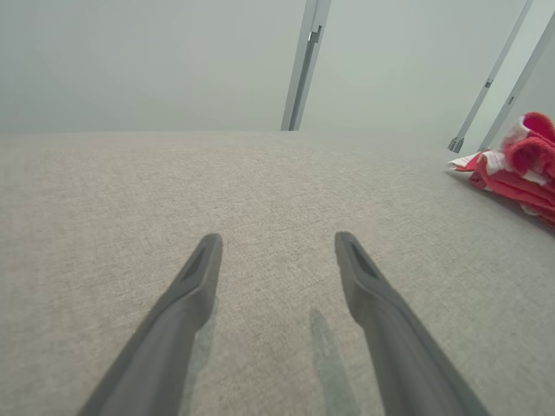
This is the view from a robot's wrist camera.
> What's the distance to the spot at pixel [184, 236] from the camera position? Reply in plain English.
I'd say 6 inches.
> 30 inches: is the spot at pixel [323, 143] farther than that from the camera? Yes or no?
No.
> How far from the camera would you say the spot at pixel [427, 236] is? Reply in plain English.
I'd say 8 inches.
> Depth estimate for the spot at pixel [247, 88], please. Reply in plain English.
26 inches, roughly.
